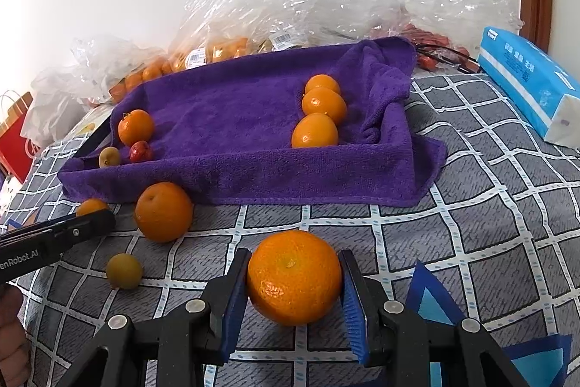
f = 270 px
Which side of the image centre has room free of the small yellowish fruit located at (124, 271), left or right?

right

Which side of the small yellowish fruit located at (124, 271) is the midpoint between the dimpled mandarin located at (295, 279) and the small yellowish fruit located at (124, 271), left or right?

right

